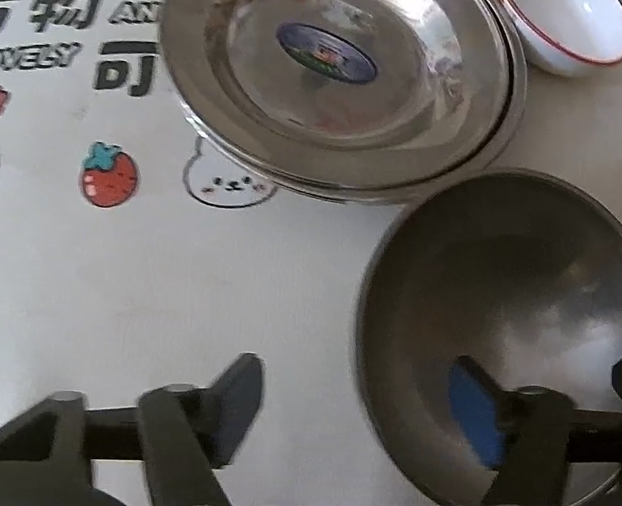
range to pixel [588, 390]: 170 mm.
est. distance the stacked steel plates at [336, 54] to pixel [433, 263]: 123 mm.
lens-to-bench at [140, 292] distance: 201 mm.
range to the steel bowl at [512, 327]: 176 mm.
nearer item, the stacked steel plates at [336, 54] vs pixel [25, 448]: Pixel [25, 448].
greater camera distance (pixel [433, 263], pixel [223, 220]): Pixel [223, 220].
